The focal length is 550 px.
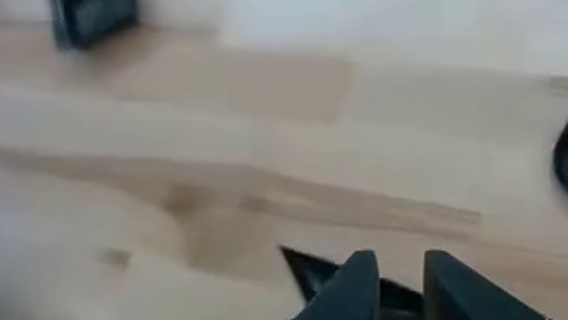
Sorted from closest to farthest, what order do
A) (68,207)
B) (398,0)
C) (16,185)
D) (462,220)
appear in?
(462,220) → (398,0) → (68,207) → (16,185)

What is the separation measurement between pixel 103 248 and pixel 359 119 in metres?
0.159

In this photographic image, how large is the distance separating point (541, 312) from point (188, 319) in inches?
6.63

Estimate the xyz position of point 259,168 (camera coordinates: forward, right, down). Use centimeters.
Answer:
(29.9, -1.2, 0.5)

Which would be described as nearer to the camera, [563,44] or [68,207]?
[563,44]

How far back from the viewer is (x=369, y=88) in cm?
29.1

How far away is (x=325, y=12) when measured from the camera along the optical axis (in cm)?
32.3

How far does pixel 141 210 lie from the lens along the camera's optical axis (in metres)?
0.319

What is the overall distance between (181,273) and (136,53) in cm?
15.3

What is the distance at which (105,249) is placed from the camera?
1.043 ft

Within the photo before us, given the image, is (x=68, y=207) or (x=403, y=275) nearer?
(x=403, y=275)

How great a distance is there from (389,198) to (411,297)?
0.050 meters

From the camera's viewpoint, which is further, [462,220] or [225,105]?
[225,105]

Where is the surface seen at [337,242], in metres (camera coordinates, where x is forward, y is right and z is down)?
(0.264, 0.026, 0.040)

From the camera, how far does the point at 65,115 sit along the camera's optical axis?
37.2 centimetres

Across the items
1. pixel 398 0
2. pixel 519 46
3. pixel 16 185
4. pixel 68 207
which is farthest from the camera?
pixel 16 185

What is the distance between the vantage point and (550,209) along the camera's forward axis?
230 millimetres

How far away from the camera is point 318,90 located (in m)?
0.303

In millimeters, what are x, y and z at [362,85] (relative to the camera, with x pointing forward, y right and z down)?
(294, 43, -40)

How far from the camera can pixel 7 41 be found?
42.5cm

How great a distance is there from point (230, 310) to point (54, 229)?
129mm

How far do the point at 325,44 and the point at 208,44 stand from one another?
7.7cm

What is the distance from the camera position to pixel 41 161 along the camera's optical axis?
14.36 inches
